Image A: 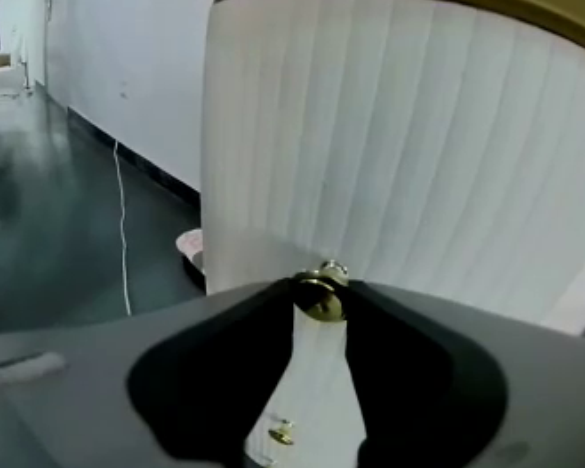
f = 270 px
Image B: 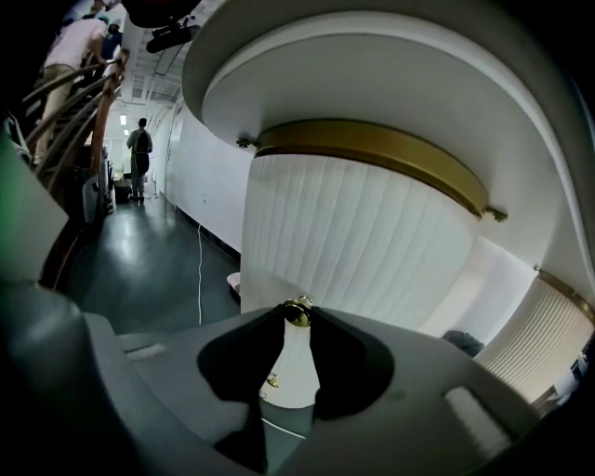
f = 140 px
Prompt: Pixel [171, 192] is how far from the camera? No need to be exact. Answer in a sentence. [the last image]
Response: Pixel [171, 192] is at a depth of 187 centimetres.

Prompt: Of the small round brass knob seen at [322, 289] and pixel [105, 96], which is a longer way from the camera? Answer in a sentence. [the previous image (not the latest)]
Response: Of the small round brass knob seen at [322, 289] and pixel [105, 96], the one sitting further away is pixel [105, 96].

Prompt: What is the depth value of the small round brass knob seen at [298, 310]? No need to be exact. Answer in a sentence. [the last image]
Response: By my estimate, the small round brass knob seen at [298, 310] is 10 centimetres from the camera.

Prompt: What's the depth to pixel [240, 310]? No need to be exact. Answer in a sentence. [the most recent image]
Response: From the lens, pixel [240, 310] is about 69 centimetres away.

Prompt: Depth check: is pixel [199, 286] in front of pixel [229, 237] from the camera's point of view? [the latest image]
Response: Yes.

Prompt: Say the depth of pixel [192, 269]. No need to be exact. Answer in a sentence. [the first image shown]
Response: From the lens, pixel [192, 269] is about 84 centimetres away.

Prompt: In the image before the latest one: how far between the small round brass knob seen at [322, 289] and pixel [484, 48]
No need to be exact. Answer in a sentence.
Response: The straight-line distance between the small round brass knob seen at [322, 289] and pixel [484, 48] is 11 centimetres.

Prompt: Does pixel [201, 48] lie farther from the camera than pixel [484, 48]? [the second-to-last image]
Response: Yes.

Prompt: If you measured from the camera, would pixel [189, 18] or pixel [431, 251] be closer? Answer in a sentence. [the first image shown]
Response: Pixel [189, 18] and pixel [431, 251] differ in depth, and the closer of them is pixel [431, 251].

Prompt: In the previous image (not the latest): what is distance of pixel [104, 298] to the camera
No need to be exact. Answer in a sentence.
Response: The z-distance from the camera to pixel [104, 298] is 73 centimetres.

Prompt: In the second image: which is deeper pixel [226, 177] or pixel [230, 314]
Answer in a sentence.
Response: Seen from the camera, of pixel [226, 177] and pixel [230, 314] the further one is pixel [226, 177].

